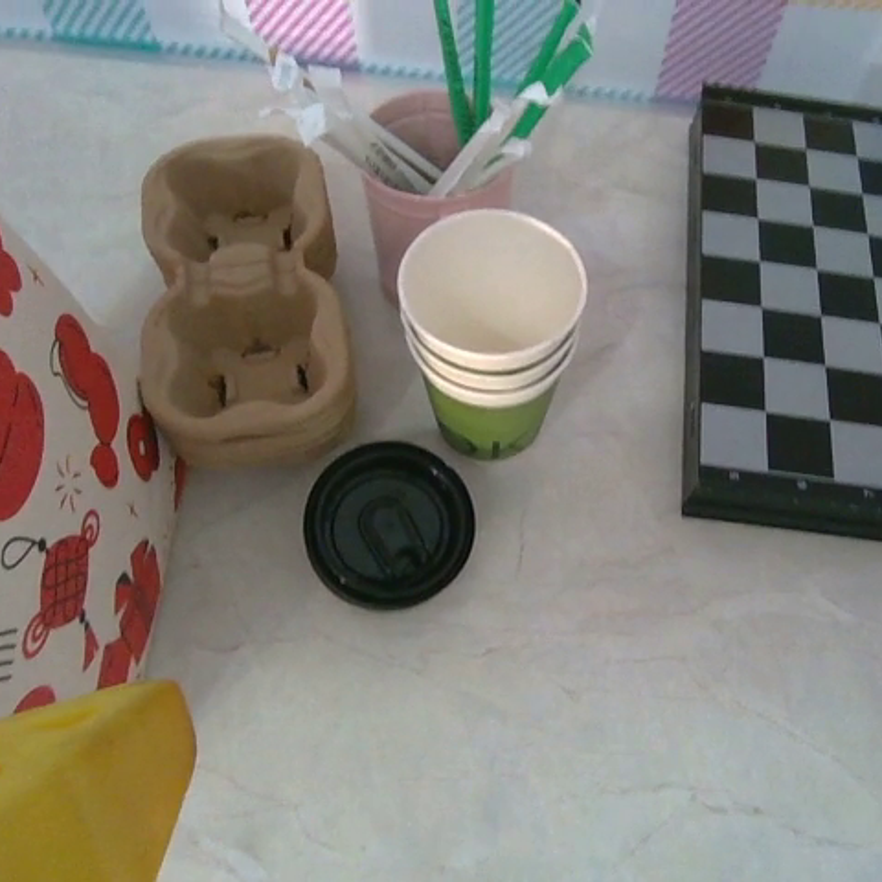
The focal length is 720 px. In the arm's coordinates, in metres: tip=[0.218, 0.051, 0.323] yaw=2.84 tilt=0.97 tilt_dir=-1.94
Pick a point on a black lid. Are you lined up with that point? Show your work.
Black lid: at (388, 513)
Spot straight below the gripper: (487, 813)
Gap right in the picture ≈ -0.060 m
Gap up in the picture ≈ 0.150 m
Picture right, in the arm's axes = (cos(yaw), sin(yaw)) = (cos(2.84), sin(2.84)) = (-0.955, 0.297)
Picture up, in the arm's axes = (-sin(yaw), cos(yaw)) = (-0.297, -0.955)
Move = gap right · picture right + gap up · picture up = -0.060 · (-0.955, 0.297) + 0.150 · (-0.297, -0.955) = (0.013, -0.161) m
New position = tip + move = (0.218, 0.051) + (0.013, -0.161) = (0.231, -0.110) m
Length of the move = √(0.013² + (-0.161)²) = 0.162 m
Lined up (within 0.02 m)? 0.162 ≥ 0.02, so no
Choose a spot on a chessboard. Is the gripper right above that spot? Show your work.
Chessboard: at (833, 405)
Spot straight below the gripper: (487, 813)
Gap right in the picture ≈ 0.205 m
Gap up in the picture ≈ 0.223 m
Picture right, in the arm's axes = (cos(yaw), sin(yaw)) = (cos(2.84), sin(2.84)) = (-0.955, 0.297)
Picture up, in the arm's axes = (-sin(yaw), cos(yaw)) = (-0.297, -0.955)
Move = gap right · picture right + gap up · picture up = 0.205 · (-0.955, 0.297) + 0.223 · (-0.297, -0.955) = (-0.262, -0.152) m
New position = tip + move = (0.218, 0.051) + (-0.262, -0.152) = (-0.044, -0.101) m
Length of the move = √((-0.262)² + (-0.152)²) = 0.303 m
Lined up (within 0.02 m)? 0.303 ≥ 0.02, so no
